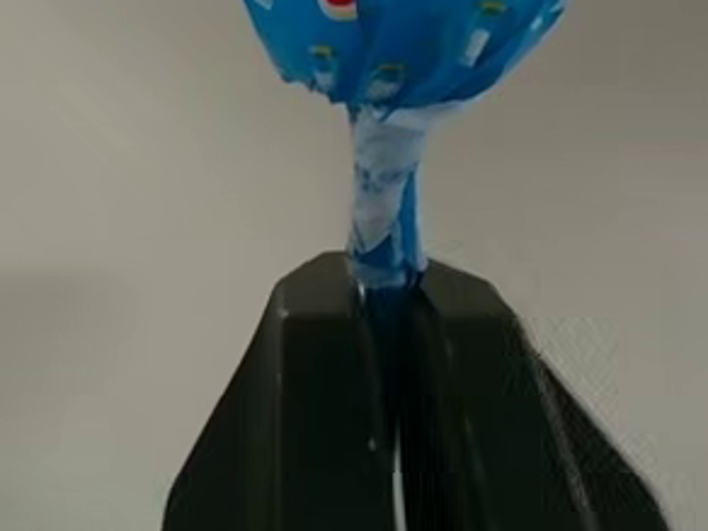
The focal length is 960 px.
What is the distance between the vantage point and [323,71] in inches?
3.12

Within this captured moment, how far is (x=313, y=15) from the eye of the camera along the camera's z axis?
7.8 centimetres

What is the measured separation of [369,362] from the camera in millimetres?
75

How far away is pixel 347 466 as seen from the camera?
0.218ft

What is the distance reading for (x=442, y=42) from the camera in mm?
77

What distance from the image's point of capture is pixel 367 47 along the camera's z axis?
0.08 metres

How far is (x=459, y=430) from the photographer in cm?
7.0

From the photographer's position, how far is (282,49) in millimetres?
81
